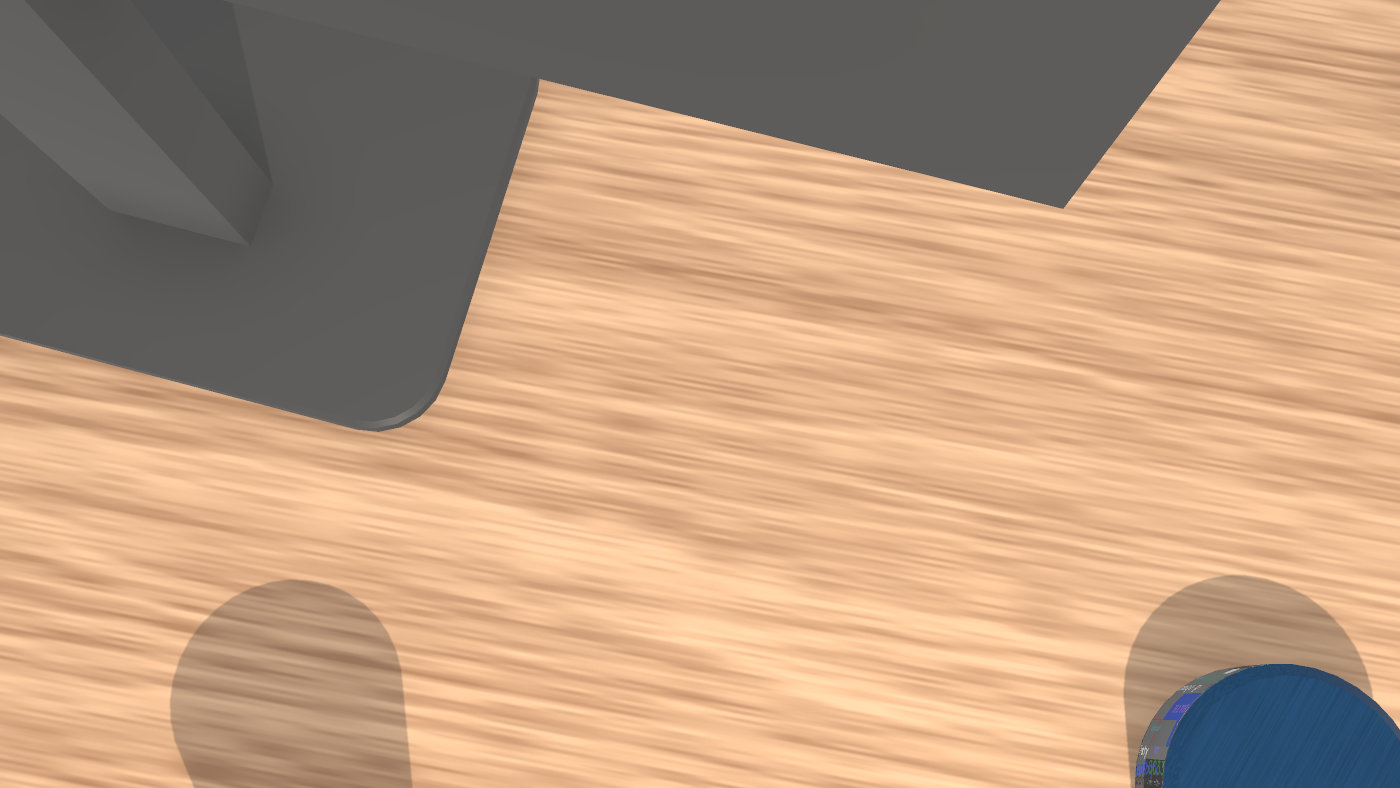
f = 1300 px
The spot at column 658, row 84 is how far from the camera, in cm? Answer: 32.9cm
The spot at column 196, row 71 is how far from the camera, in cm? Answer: 49.7cm
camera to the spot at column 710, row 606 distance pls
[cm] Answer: 46.1cm
